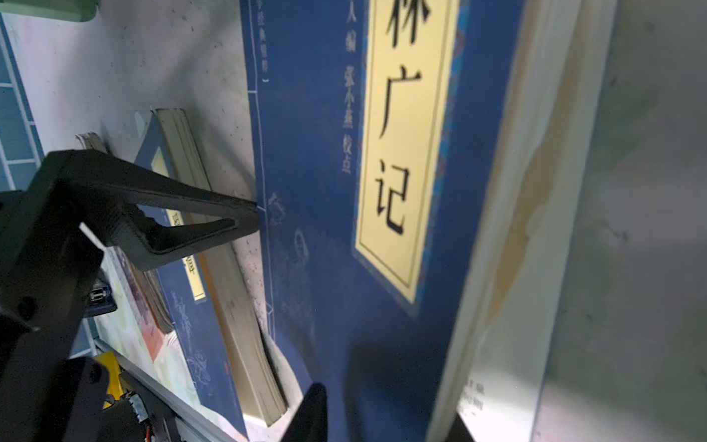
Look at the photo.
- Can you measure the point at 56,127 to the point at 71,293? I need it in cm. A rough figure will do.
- 50 cm
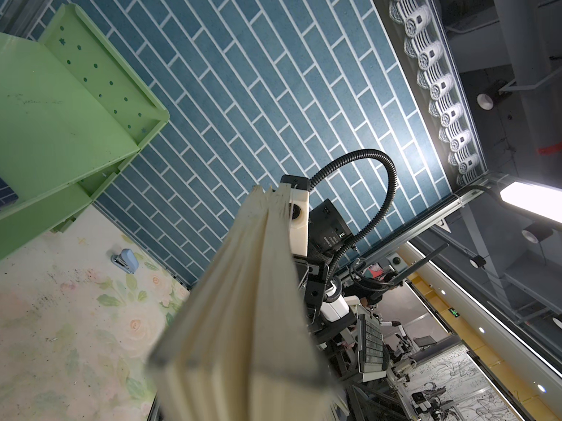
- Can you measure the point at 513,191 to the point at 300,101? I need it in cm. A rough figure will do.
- 57 cm
